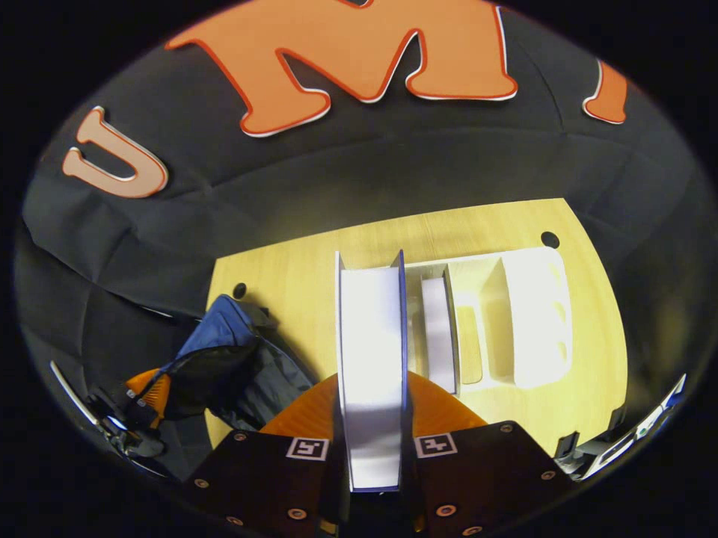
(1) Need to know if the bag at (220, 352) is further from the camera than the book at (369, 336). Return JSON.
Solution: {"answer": true}
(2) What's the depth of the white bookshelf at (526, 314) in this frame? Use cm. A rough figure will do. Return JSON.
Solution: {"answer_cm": 28}
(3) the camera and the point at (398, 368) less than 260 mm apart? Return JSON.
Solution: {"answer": true}
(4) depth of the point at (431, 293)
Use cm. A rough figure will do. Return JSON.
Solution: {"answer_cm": 28}
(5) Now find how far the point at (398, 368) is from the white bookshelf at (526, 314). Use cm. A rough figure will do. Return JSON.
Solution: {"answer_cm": 28}
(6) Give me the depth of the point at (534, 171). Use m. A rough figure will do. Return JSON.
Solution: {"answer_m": 0.38}
